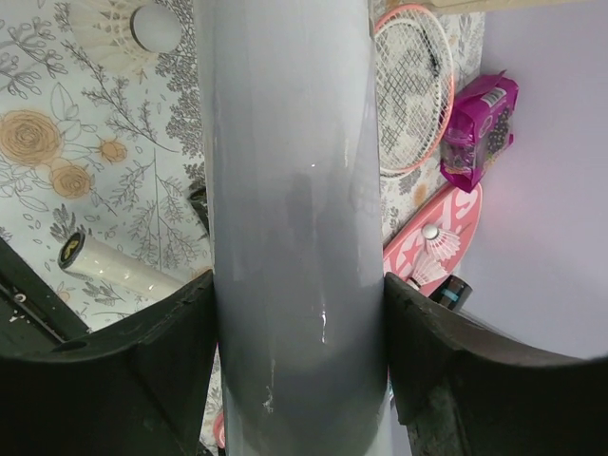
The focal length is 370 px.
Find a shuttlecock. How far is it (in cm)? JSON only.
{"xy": [442, 244], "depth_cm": 68.1}
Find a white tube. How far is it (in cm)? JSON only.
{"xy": [85, 256], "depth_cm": 27.1}
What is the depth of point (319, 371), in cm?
11.2
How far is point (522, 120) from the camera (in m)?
0.653
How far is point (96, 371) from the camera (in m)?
0.060
